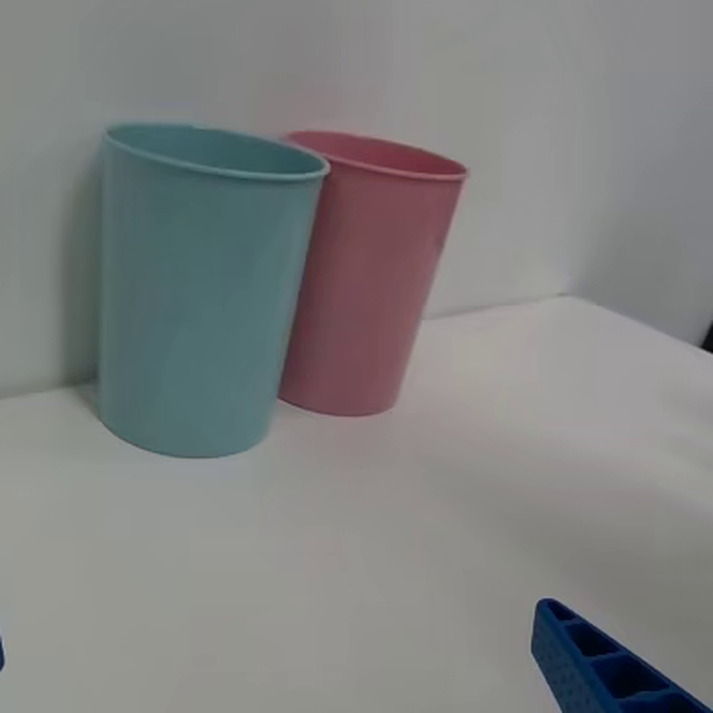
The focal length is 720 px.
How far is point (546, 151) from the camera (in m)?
0.91
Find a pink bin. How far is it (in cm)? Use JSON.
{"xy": [368, 277], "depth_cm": 60.1}
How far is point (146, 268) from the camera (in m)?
0.50
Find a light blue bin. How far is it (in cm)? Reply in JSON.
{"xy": [208, 297], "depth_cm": 50.1}
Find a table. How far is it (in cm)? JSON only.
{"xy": [313, 639], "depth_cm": 42.7}
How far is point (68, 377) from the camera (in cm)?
64.3
